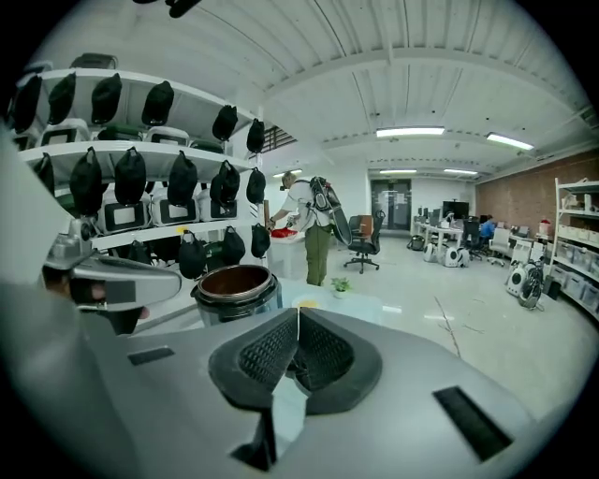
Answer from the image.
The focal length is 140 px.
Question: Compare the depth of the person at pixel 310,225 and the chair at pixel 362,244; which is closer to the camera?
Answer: person

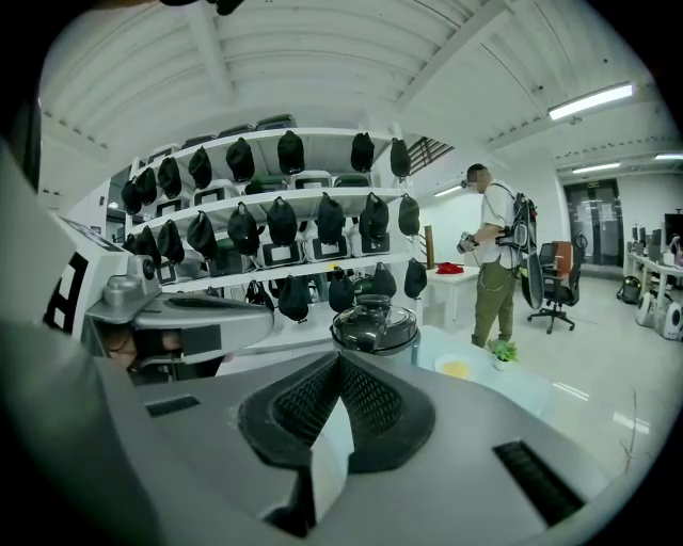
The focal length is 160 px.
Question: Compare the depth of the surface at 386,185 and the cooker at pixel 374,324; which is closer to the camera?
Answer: cooker at pixel 374,324

